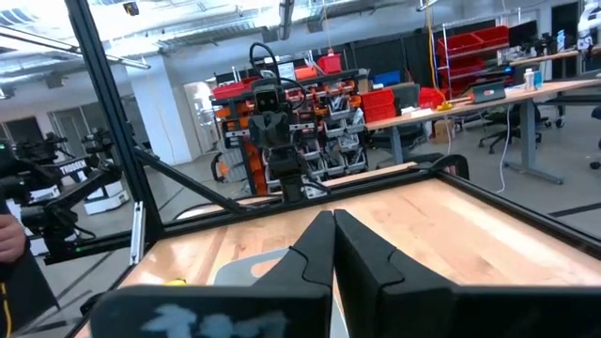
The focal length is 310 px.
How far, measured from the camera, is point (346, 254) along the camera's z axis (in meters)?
0.08

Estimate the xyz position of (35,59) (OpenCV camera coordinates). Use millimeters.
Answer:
(-3795, -1568, 4314)

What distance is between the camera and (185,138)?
4942mm

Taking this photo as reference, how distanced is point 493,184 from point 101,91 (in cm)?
274.1

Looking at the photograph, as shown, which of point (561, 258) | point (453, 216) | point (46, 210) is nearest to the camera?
point (561, 258)

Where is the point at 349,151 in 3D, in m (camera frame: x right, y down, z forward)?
(0.355, -0.130, 2.226)

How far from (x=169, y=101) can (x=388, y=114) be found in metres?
3.79

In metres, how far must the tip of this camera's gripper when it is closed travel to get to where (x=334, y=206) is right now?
0.62

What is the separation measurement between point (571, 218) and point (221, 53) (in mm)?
4643

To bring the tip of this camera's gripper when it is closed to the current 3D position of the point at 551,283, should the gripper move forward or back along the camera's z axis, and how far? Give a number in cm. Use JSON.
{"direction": "forward", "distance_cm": 24.5}

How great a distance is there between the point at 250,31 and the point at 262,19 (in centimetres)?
27.9

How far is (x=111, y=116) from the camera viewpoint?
65.9 cm

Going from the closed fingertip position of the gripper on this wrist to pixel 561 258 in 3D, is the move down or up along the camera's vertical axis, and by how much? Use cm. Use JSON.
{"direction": "down", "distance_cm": 9.6}

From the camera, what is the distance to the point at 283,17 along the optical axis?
4.39 meters

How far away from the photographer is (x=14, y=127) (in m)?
4.36

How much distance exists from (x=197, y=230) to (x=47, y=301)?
7.045 ft

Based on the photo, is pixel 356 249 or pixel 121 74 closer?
pixel 356 249

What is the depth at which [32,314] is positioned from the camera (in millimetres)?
1959

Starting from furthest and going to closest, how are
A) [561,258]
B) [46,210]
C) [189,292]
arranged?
1. [46,210]
2. [561,258]
3. [189,292]

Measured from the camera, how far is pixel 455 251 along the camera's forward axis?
0.45 metres

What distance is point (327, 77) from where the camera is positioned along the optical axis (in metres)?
2.07

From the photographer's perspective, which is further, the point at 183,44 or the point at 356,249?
the point at 183,44

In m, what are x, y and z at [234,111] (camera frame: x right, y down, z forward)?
(-0.531, -0.463, 2.424)

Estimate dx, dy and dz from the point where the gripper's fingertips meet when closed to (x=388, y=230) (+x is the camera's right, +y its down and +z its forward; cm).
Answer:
(14.8, 9.3, 44.5)

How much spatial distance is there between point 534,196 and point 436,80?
70.80 inches

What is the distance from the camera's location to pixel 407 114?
2340 mm

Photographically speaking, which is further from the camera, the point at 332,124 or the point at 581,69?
the point at 581,69
